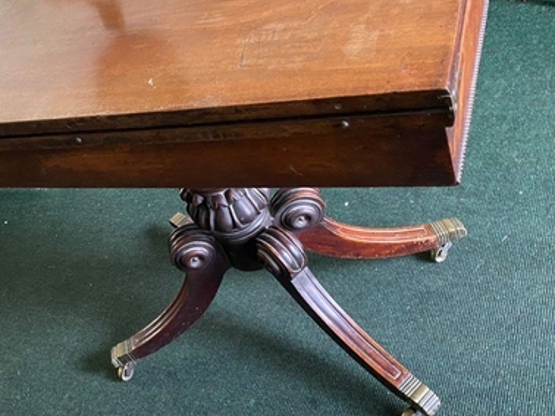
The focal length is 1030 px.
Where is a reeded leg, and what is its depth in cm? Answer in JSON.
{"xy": [341, 324], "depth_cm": 169.2}
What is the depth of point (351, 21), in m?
1.344
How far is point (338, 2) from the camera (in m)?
1.382
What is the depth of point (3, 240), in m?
2.295
